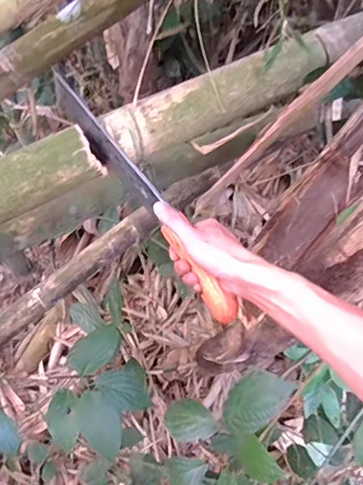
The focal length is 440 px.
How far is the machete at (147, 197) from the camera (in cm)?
56.5
